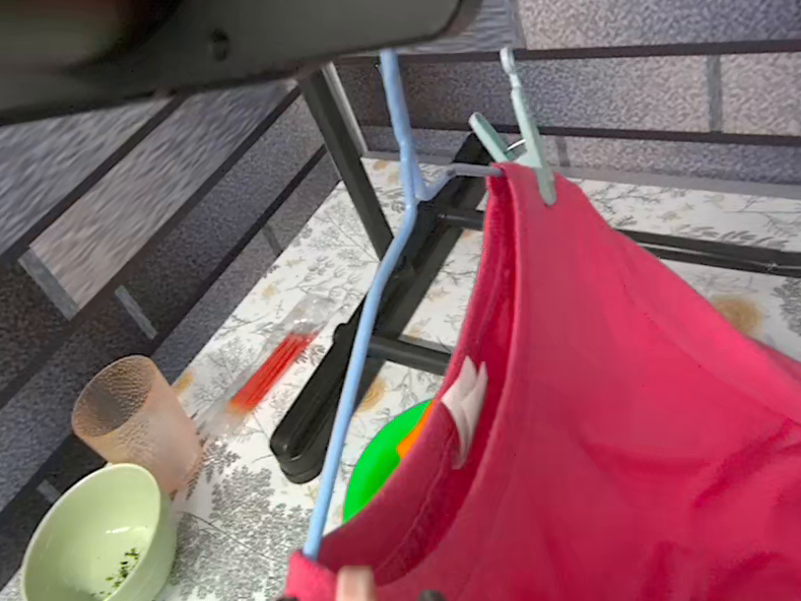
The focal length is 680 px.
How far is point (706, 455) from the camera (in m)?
0.334
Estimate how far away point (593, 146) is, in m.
0.701
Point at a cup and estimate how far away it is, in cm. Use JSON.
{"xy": [128, 414], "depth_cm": 59.0}
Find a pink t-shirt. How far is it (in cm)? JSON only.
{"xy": [682, 562], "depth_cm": 31.7}
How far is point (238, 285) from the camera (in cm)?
83.0
